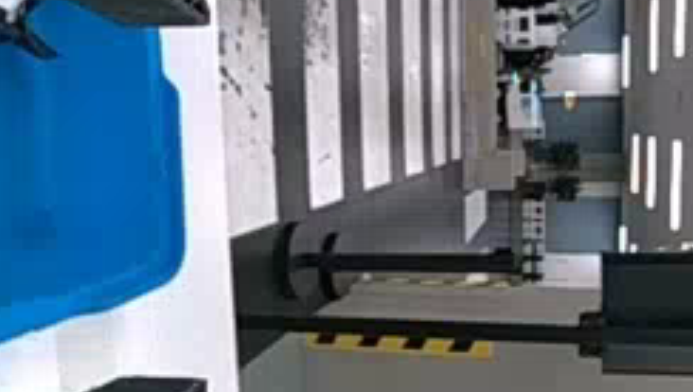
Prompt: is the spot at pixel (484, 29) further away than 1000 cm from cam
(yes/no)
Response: No.

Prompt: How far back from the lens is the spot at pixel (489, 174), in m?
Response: 7.057 m.

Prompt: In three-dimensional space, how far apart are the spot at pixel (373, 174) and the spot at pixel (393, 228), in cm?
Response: 57.2 cm.

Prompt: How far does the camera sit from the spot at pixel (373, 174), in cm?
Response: 354.4 cm.

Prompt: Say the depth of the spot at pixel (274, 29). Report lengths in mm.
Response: 2367 mm.

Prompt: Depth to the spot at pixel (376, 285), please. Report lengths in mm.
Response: 3183 mm.

